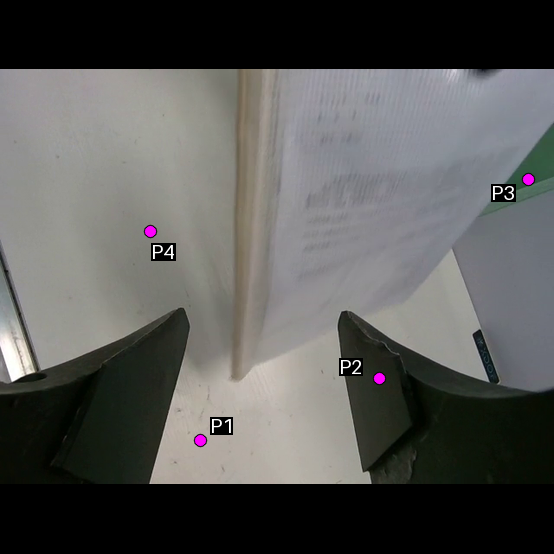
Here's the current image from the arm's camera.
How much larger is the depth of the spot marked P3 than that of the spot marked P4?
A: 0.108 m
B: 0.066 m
B

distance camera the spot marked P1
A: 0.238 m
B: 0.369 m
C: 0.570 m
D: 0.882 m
B

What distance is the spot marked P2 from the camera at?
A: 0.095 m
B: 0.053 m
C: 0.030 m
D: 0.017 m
A

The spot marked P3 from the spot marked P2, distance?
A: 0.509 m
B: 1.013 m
A

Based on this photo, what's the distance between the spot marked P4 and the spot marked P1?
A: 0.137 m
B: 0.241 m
B

